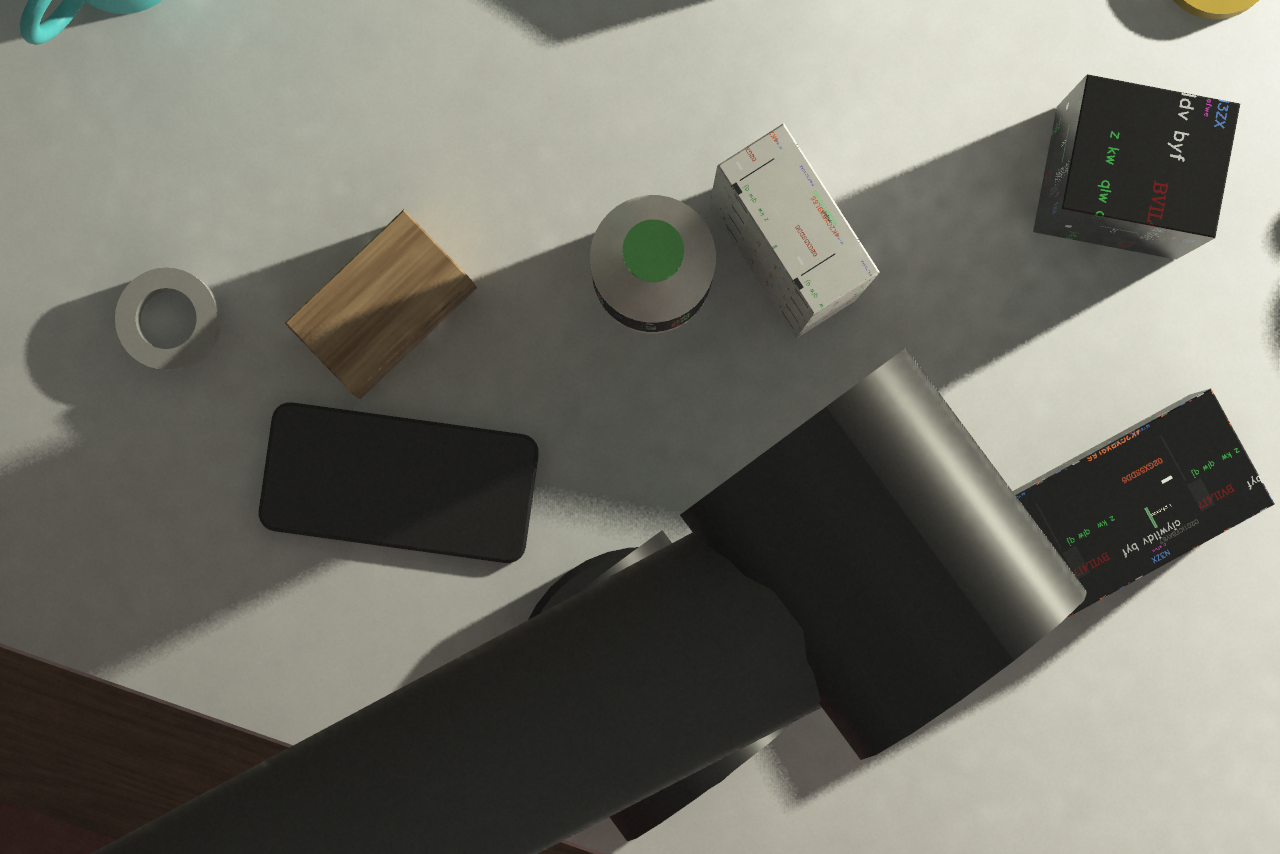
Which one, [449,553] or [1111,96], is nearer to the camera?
[1111,96]

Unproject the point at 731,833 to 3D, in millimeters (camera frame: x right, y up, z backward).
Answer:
(48, -214, -1903)

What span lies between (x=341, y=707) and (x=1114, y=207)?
0.48 metres

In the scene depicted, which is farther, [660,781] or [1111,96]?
[1111,96]

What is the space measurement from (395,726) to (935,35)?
0.70 m

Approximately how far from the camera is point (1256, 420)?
1.91m

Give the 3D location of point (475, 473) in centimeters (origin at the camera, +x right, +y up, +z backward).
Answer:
(-8.6, -2.4, -190.1)

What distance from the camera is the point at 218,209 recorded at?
1915 millimetres

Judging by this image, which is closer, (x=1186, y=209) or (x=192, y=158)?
(x=1186, y=209)

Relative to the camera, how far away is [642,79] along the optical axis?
191.7 centimetres

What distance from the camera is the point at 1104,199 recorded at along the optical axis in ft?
5.85

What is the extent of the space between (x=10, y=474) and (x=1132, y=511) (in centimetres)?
58.7

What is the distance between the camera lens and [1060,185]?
1.81 meters

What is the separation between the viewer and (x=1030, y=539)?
1.30 metres

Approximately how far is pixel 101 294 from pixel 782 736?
0.43m

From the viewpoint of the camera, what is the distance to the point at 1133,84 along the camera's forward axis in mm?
1785

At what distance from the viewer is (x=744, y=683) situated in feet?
4.27
